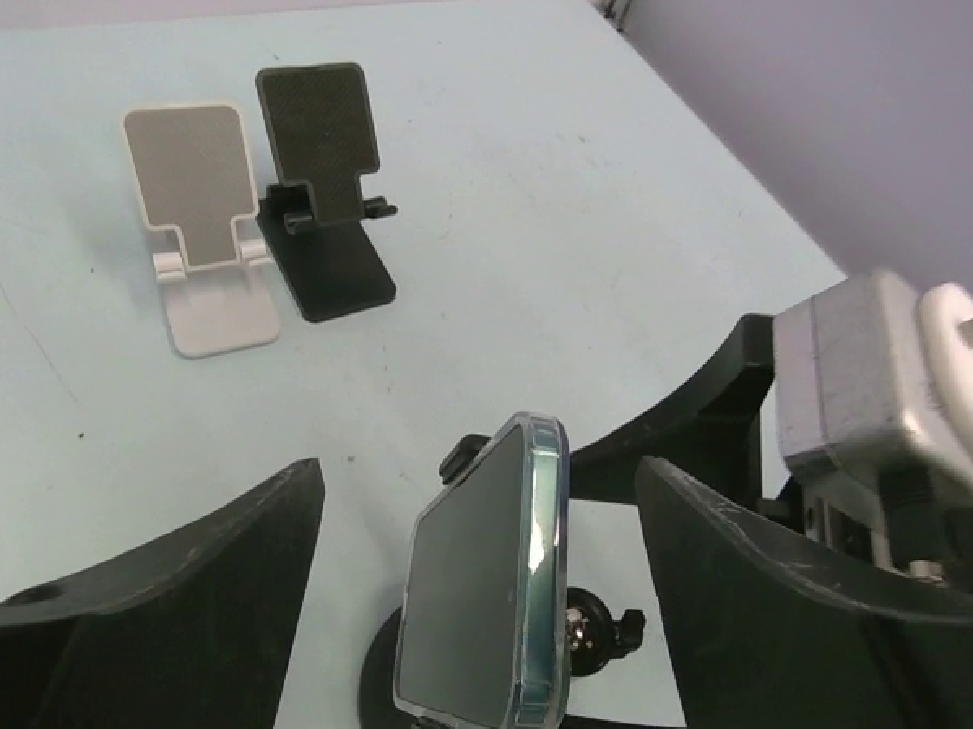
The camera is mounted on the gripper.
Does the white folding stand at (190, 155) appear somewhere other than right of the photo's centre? yes
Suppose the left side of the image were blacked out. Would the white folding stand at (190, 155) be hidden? yes
